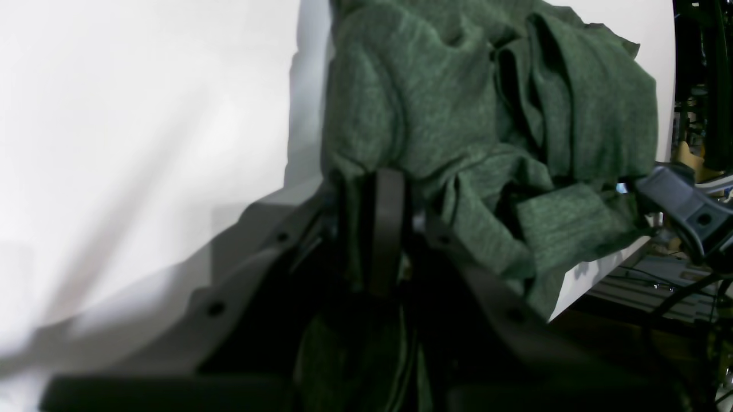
the spot at (x=198, y=238) distance from lens: 10.9 cm.
the spot at (x=30, y=294) distance from lens: 8.5 cm.
the spot at (x=229, y=292) distance from lens: 6.8 cm.
the spot at (x=315, y=125) distance from lens: 13.1 cm.
the spot at (x=153, y=26) distance from lens: 9.5 cm.
the spot at (x=198, y=289) distance from lens: 11.1 cm.
the spot at (x=52, y=94) depth estimate: 8.3 cm.
the spot at (x=153, y=26)–the spot at (x=30, y=294) distance: 8.5 cm.
